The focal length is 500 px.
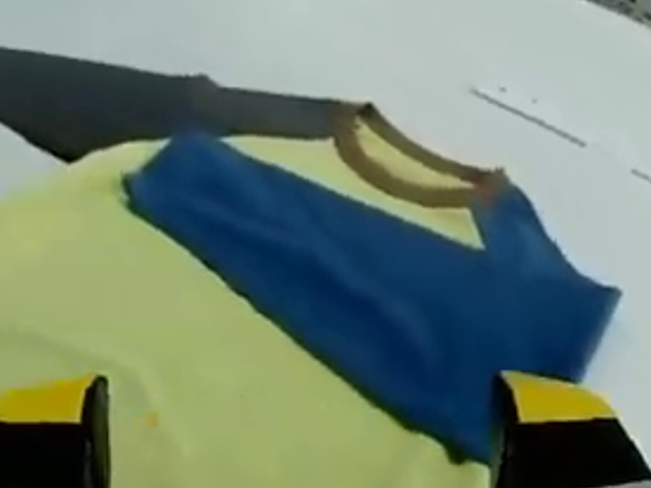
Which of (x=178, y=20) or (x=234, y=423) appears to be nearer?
(x=234, y=423)

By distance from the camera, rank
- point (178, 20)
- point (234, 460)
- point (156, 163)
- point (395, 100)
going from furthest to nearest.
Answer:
point (178, 20) > point (395, 100) > point (156, 163) > point (234, 460)

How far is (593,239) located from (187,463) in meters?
0.306

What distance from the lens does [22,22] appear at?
18.95 inches

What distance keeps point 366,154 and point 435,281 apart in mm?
124

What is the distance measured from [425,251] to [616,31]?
0.694 metres

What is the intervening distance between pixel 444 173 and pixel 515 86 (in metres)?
0.206

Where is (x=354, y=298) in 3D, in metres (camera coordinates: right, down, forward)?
(0.016, 0.030, 0.274)

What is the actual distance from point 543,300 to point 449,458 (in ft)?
0.391

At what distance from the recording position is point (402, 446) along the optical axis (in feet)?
0.711

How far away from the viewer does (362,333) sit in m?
0.259

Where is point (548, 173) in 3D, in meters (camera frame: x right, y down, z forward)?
(0.186, -0.054, 0.385)

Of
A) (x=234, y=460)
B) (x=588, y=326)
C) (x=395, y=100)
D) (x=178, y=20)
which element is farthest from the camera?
(x=178, y=20)

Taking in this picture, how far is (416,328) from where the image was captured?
0.263 meters

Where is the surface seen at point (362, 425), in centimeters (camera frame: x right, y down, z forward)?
(1.7, 8.6, 22.4)

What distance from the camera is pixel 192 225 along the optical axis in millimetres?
295

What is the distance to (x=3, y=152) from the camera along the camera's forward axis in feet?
1.055

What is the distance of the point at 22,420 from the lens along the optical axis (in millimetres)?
83

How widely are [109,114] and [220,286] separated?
19.7 cm

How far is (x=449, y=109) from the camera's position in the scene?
0.436 m

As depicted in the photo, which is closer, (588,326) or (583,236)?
(588,326)

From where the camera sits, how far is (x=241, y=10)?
543 millimetres

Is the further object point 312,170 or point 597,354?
point 312,170
